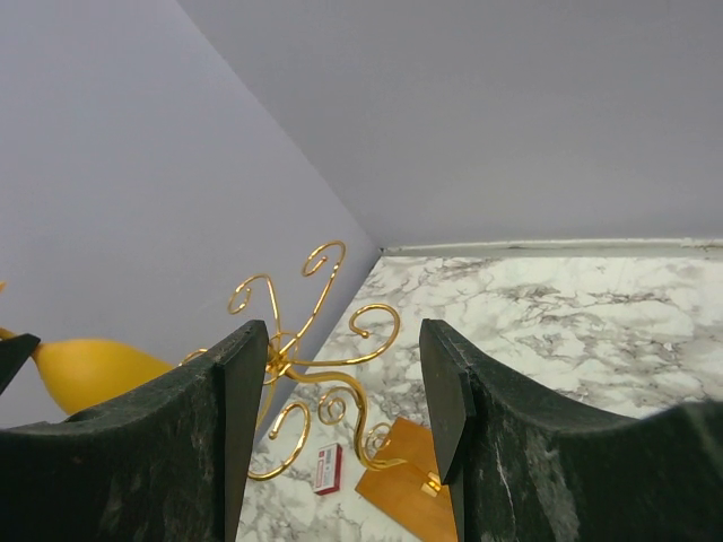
(1) Is the spot at (609,201) further away from the camera than the spot at (277,256)? Yes or no?
Solution: No.
(2) Depth-wise, the spot at (491,456) or the spot at (104,259): which comes first?
Solution: The spot at (491,456).
(3) State how much farther from the camera the spot at (90,22) is than the spot at (382,466).
Solution: 13.8 cm.
(4) What distance separates the spot at (604,232) from the camera?
Solution: 68.3 cm.
